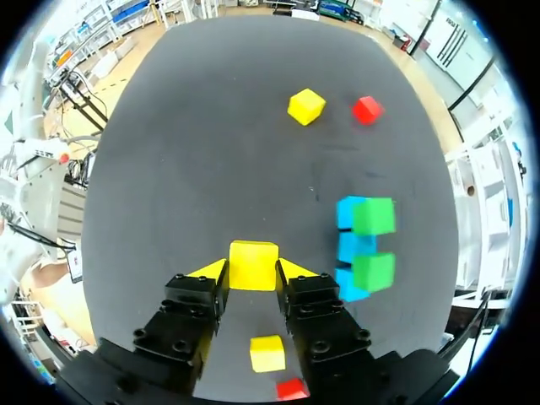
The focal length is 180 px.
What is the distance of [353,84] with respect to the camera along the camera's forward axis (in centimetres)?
23.6

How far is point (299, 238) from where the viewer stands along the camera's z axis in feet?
0.57

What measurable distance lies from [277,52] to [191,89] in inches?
6.90

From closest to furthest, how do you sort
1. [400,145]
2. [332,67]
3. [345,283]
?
[345,283] → [400,145] → [332,67]

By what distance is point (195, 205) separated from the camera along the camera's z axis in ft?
0.59

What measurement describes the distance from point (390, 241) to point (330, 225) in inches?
3.61

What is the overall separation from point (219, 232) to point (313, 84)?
0.25 m

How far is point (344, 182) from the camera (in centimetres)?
19.0

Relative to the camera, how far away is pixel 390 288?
6.22 inches

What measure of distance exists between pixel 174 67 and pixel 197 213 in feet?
0.92

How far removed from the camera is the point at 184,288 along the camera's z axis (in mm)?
68

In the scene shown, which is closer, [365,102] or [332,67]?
[365,102]

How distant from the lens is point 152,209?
6.98 inches

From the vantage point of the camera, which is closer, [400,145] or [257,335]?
[257,335]

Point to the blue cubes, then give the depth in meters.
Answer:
(350, 245), 0.148 meters

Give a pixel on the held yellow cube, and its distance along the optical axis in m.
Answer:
(254, 264), 0.109 m

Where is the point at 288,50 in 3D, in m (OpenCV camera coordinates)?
(0.059, -0.285, 0.256)

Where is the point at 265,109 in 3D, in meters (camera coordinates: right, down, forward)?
(0.009, -0.114, 0.212)

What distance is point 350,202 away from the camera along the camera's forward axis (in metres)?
0.16
